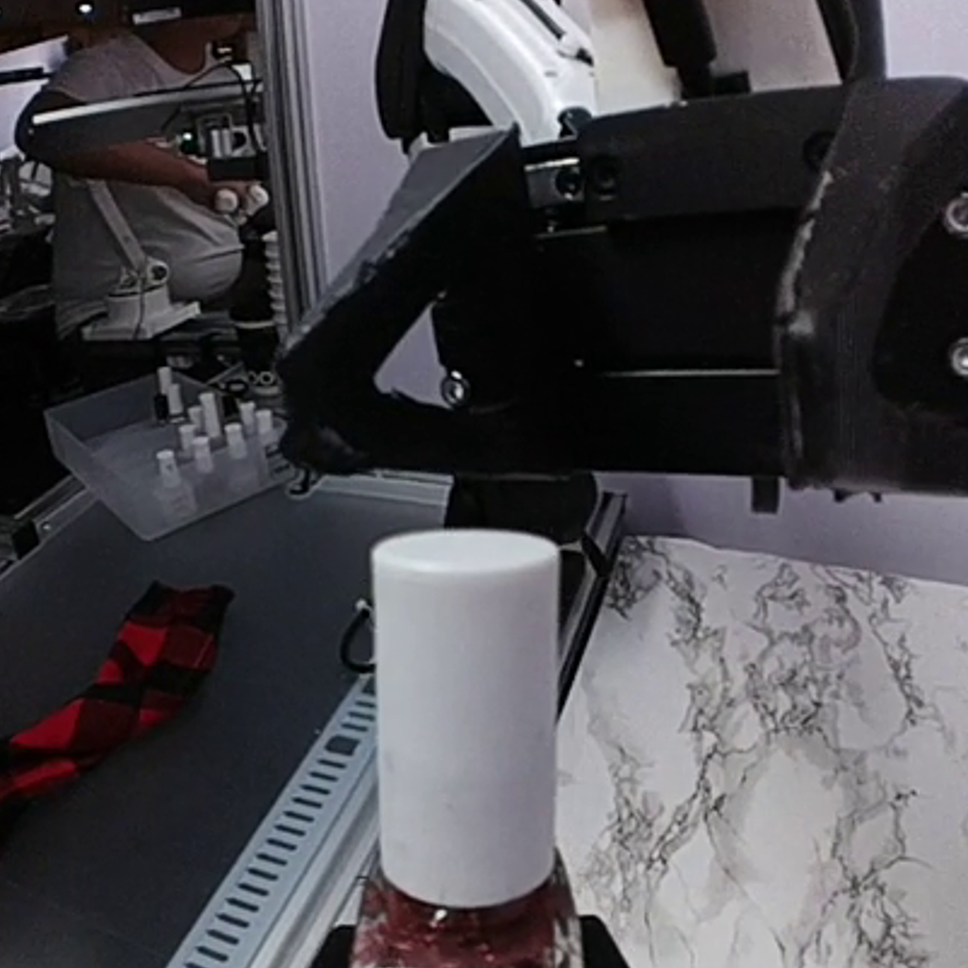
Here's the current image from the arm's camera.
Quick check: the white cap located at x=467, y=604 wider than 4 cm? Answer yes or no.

no

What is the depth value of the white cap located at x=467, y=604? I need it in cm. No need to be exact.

approximately 6 cm

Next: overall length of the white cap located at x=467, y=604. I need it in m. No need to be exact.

approximately 0.03 m

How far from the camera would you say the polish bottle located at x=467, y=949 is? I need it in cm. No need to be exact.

approximately 6 cm

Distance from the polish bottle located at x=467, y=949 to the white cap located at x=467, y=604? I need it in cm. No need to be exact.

approximately 3 cm

